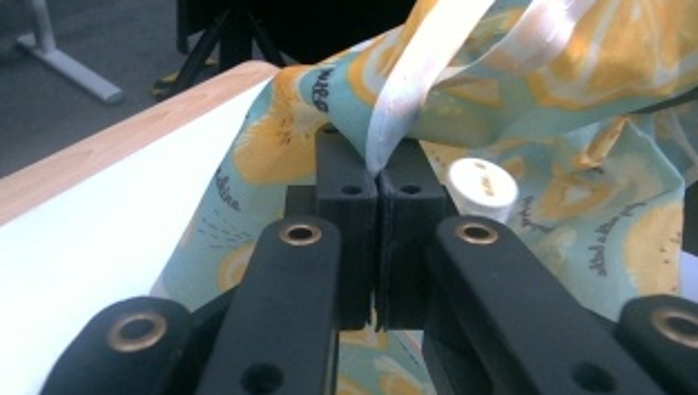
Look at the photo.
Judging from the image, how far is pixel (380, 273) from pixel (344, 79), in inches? 1.7 inches.
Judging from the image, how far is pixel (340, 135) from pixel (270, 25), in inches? 59.5 inches.
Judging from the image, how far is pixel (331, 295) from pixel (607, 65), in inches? 3.6 inches.
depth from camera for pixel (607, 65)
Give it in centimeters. 11.5 centimeters.
